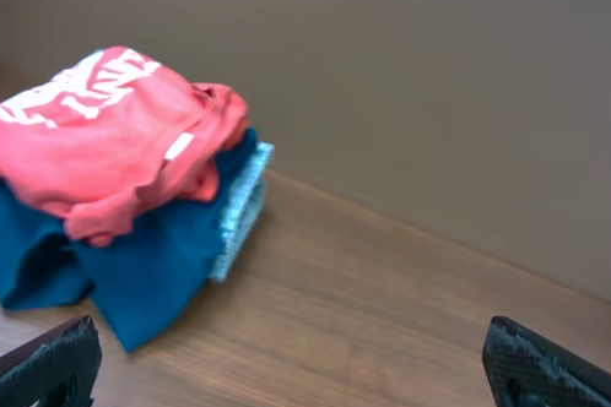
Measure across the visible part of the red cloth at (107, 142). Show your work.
Actual span ≈ 20.2 cm
Edges: (12, 97), (215, 193)
Span in pixels = √((215 - 12)² + (193 - 97)²) = 225 px
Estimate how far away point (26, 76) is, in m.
0.626
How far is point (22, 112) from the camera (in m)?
0.331
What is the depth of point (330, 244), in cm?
53.3
